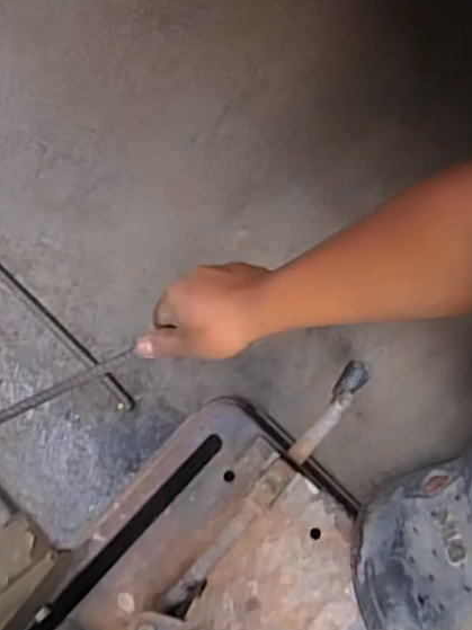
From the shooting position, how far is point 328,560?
1.997 feet

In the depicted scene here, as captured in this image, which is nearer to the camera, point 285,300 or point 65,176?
point 285,300

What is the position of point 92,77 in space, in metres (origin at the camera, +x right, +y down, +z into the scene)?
(-0.171, -0.285, 0.795)

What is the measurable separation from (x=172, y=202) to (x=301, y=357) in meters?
0.23

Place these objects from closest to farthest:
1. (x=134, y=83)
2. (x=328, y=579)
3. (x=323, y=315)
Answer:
(x=323, y=315) → (x=328, y=579) → (x=134, y=83)

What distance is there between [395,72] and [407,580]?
1.768ft

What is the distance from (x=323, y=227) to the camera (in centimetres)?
74.3

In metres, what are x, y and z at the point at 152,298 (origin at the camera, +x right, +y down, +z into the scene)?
(-0.088, -0.020, 0.739)

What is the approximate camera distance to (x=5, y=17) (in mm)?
820

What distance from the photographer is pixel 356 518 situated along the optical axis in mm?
602

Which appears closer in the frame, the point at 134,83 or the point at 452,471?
the point at 452,471

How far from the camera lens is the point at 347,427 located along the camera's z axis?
27.23 inches

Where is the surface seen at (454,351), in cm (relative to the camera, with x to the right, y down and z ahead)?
(22.8, 3.7, 69.6)

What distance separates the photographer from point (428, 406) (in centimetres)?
69.3

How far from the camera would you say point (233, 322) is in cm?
55.4

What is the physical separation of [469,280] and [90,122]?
0.53 m

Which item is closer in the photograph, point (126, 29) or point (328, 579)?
point (328, 579)

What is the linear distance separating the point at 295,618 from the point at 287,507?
0.09 m

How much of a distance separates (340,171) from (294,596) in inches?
17.02

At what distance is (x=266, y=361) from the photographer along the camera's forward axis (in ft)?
2.34

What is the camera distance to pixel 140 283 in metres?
0.74

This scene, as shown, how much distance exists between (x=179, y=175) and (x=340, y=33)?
265mm

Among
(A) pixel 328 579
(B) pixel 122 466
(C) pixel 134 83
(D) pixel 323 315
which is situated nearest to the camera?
(D) pixel 323 315
